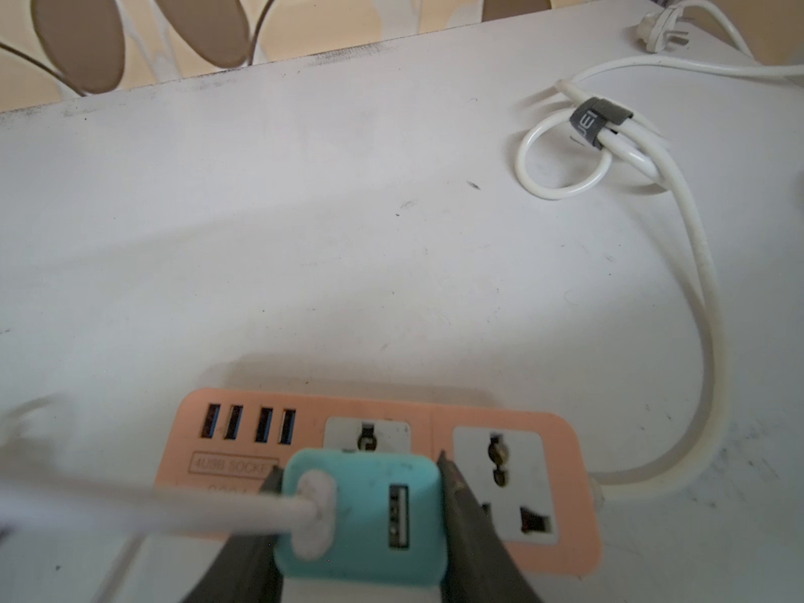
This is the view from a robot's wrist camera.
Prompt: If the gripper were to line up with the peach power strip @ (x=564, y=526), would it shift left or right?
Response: Right.

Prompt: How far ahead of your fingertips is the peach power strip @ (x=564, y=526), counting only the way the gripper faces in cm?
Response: 1.1 centimeters.

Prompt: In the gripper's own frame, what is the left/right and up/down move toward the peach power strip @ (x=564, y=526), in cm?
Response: Right 7.3 centimeters, down 3.3 centimeters.

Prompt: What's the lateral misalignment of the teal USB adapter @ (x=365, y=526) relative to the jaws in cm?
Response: Right 0.2 centimeters.

